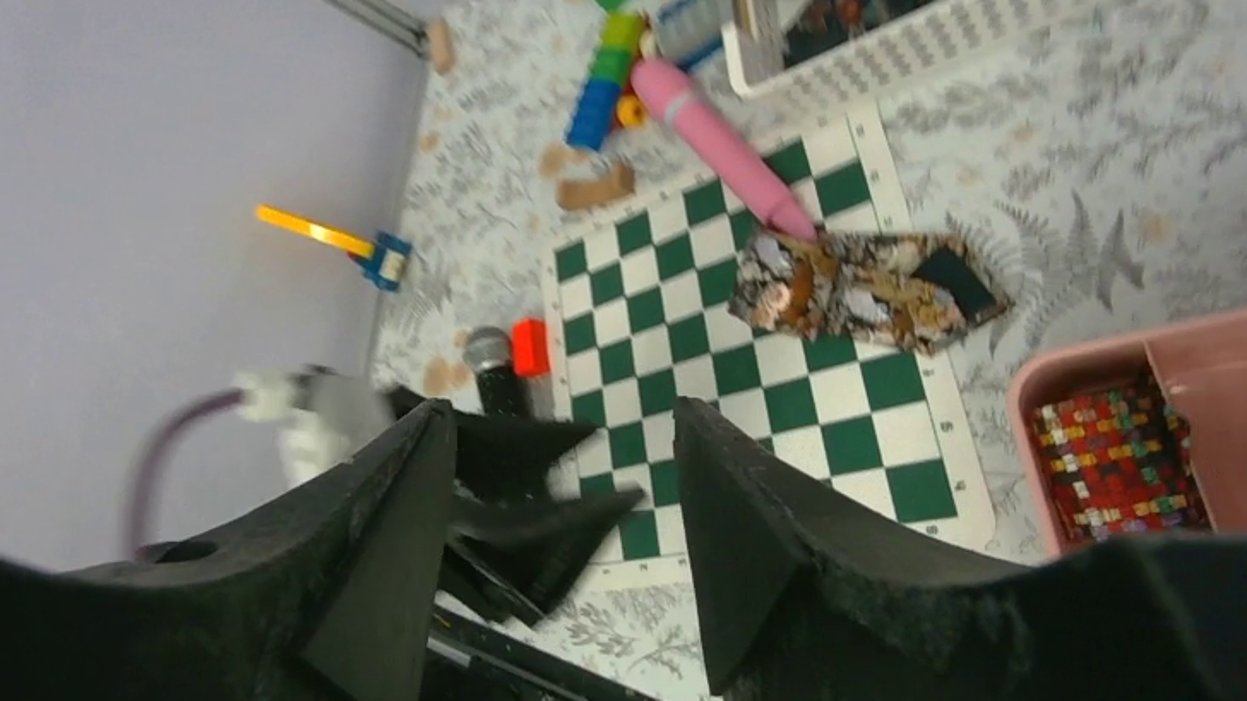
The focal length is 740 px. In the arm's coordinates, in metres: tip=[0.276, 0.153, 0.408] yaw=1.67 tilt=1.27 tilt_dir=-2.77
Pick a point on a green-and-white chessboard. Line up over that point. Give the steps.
Green-and-white chessboard: at (845, 403)
Going straight down, the gripper lands at: (1008, 497)
Error right in the image ≈ -0.092 m
Error up in the image ≈ 0.067 m
Image right, in the arm's axes = (cos(yaw), sin(yaw)) = (cos(1.67), sin(1.67)) = (-0.099, 0.995)
Image up, in the arm's axes = (-sin(yaw), cos(yaw)) = (-0.995, -0.099)
Move = error right * image right + error up * image up = -0.092 * (-0.099, 0.995) + 0.067 * (-0.995, -0.099) = (-0.058, -0.098) m
Target = tip + move = (0.276, 0.153) + (-0.058, -0.098) = (0.218, 0.055) m
Distance to move = sqrt((-0.058)^2 + (-0.098)^2) = 0.114 m
Lined up before the move (within 0.02 m)? 0.114 >= 0.02, so no
